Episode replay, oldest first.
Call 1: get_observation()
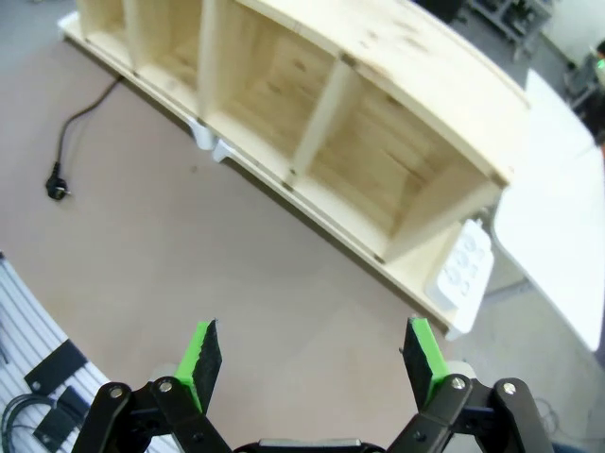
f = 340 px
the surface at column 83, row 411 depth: 48.4 centimeters
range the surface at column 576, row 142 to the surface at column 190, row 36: 160.4 centimeters
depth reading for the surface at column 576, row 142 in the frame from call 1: 117.7 centimeters
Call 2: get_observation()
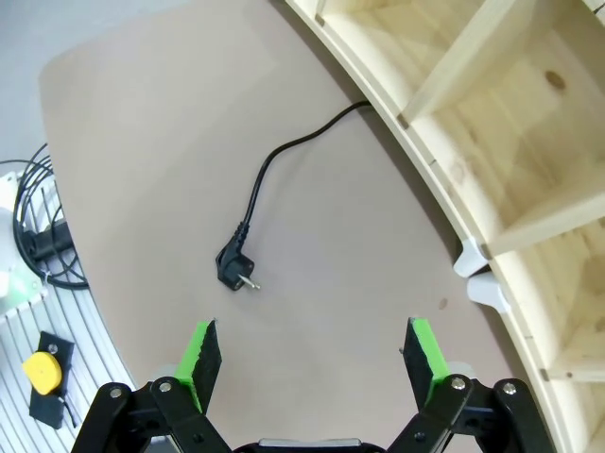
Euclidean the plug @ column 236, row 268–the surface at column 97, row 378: 31.3 centimeters
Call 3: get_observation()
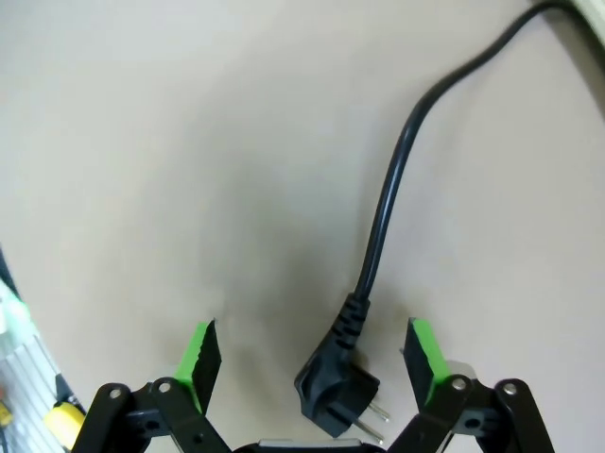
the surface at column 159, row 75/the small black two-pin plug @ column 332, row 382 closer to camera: The small black two-pin plug @ column 332, row 382
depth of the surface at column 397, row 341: 16.7 centimeters
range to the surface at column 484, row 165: 16.4 centimeters
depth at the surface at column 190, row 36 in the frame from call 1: 59.6 centimeters
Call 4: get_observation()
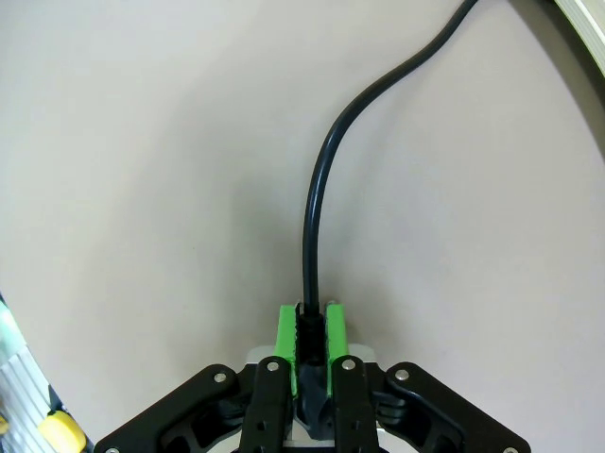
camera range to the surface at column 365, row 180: 16.7 centimeters
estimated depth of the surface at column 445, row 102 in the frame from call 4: 16.6 centimeters
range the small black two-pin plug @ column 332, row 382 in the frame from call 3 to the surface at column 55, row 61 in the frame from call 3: 25.9 centimeters
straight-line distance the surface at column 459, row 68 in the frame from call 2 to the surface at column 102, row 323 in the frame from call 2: 55.9 centimeters
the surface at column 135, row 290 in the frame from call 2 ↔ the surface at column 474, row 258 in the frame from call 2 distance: 39.1 centimeters
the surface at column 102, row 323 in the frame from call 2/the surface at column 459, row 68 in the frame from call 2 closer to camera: The surface at column 459, row 68 in the frame from call 2
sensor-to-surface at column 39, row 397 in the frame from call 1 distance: 45.4 centimeters
